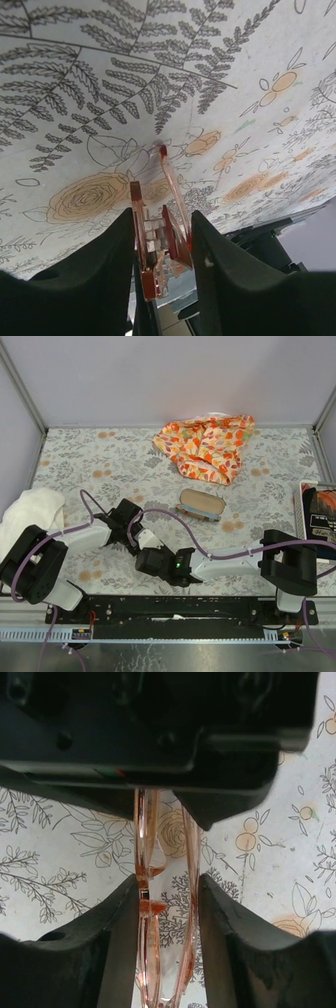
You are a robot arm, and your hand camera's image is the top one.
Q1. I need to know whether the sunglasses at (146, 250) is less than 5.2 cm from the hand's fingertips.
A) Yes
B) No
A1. A

